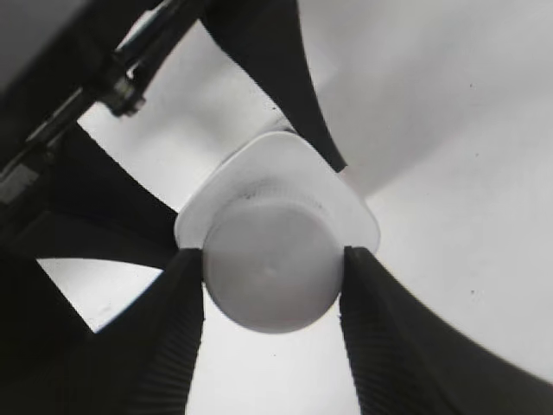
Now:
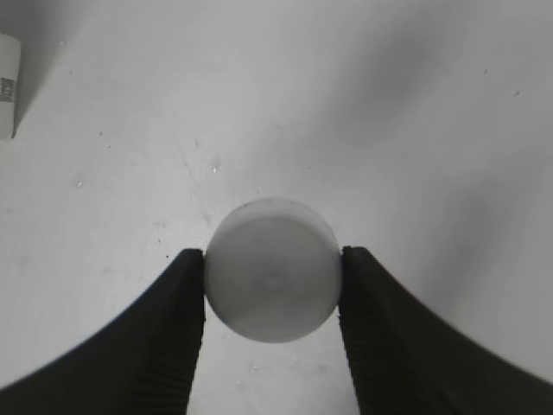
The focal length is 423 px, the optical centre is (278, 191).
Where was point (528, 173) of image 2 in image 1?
out of view
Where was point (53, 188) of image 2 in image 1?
[405, 204]
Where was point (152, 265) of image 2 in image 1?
[459, 305]
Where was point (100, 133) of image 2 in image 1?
[477, 174]
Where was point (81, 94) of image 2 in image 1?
[479, 132]
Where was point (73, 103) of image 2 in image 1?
[466, 136]
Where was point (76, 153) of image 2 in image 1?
[444, 182]
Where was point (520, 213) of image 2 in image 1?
out of view
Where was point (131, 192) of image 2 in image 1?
[476, 236]
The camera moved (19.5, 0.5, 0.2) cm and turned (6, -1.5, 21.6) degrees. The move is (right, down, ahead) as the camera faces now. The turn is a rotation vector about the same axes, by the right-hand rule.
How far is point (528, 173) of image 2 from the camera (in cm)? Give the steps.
In image 1: out of view, so can't triangulate
Depth ≈ 21.1 cm
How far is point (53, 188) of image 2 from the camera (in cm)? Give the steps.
In image 1: (405, 204)
Lens distortion: small
Corrected for the turn = (405, 204) rotated by (-6, 1.5, -21.6) degrees = (421, 197)
Disparity in x = 421 - 53 = 368 px
Pixels from centre = 421 - 278 = 143 px
Depth = (focal length · move right - pixels from centre · move ahead) / disparity = (423 · 19.5 - 143 · 0.2) / 368 = (8248.5 - 28.6) / 368 = 8219.9 / 368 = 22.3 cm
